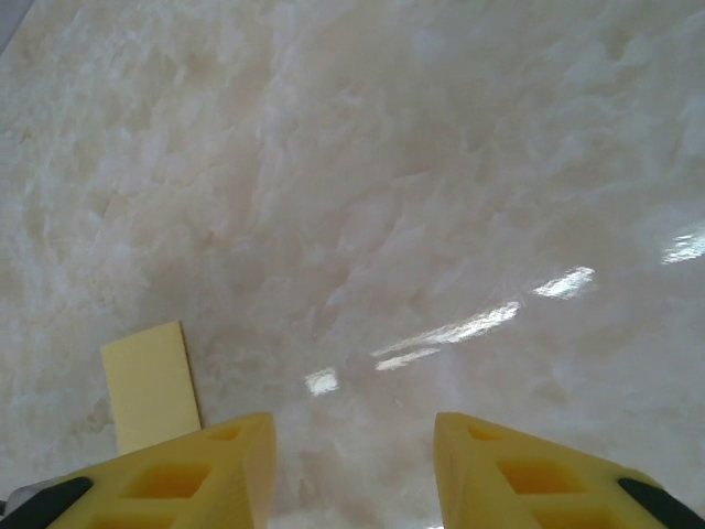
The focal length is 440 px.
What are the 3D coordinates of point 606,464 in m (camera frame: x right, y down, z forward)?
(0.040, 0.030, 0.067)

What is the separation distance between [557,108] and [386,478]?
8.37 inches

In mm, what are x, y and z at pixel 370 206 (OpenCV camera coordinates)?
(10, -36, 248)

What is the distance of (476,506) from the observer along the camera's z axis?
64 millimetres

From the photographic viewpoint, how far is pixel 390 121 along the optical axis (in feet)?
0.790

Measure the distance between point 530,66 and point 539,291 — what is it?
0.107 meters

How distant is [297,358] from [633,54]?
23.3cm

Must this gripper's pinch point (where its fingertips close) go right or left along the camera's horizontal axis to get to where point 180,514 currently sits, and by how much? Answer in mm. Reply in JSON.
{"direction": "left", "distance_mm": 23}

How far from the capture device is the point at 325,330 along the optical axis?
0.264 m

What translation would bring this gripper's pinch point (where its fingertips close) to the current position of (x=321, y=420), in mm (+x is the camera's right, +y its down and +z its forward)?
(-20, 58, 173)

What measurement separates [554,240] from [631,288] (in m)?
0.037

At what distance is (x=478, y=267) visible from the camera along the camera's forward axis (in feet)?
0.715

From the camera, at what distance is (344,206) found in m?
0.256

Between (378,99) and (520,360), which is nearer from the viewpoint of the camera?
(520,360)

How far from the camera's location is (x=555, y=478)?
0.069 m

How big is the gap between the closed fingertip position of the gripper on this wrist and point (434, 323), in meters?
0.143

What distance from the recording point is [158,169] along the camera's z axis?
339 millimetres

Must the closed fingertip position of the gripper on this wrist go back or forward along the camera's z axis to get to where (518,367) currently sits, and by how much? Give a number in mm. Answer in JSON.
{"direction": "forward", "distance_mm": 116}

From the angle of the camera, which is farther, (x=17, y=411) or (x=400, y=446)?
(x=17, y=411)

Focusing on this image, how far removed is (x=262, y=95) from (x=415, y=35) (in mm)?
108

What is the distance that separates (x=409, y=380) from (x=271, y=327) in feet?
0.325

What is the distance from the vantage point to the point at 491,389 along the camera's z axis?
8.48 inches

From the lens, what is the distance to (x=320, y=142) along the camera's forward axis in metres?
0.264

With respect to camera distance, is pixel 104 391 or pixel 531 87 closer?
pixel 531 87

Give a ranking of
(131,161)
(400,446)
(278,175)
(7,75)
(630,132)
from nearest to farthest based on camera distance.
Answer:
(630,132), (400,446), (278,175), (131,161), (7,75)

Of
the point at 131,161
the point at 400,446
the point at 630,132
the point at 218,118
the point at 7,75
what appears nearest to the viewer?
the point at 630,132

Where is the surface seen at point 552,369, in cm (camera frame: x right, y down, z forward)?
(9.3, 4.7, 20.2)
